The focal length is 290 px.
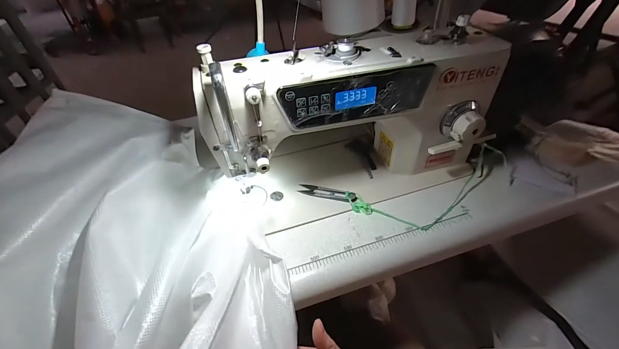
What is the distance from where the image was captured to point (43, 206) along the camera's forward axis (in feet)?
1.141

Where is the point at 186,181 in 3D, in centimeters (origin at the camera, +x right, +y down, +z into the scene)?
(-21.0, 1.2, 49.4)

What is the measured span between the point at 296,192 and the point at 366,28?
1.485 ft

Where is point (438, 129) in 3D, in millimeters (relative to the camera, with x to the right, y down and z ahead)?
(202, -70, 452)

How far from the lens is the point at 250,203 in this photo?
0.480 metres

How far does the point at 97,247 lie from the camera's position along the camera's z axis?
33.3cm

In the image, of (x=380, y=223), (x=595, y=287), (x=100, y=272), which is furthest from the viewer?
(x=595, y=287)

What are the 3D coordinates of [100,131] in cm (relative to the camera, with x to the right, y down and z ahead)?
(-34.9, -7.2, 48.2)

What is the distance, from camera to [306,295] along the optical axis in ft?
1.256

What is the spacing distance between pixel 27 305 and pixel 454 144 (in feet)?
1.875

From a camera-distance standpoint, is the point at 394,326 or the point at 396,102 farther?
the point at 394,326

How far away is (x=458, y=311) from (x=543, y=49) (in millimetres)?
544

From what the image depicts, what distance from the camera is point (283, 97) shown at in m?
0.346

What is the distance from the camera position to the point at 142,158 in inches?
18.13

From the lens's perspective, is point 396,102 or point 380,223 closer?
point 396,102

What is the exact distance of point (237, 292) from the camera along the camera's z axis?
327 mm

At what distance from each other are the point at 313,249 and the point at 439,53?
31.7cm

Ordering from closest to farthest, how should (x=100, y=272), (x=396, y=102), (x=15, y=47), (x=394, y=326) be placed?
(x=100, y=272)
(x=396, y=102)
(x=394, y=326)
(x=15, y=47)

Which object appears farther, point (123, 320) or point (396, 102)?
point (396, 102)

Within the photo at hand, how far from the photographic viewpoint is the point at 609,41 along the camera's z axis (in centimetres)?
159.0

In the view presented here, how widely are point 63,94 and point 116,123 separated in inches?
4.50

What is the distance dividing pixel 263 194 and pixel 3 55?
1.664 m

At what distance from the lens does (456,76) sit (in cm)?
39.6
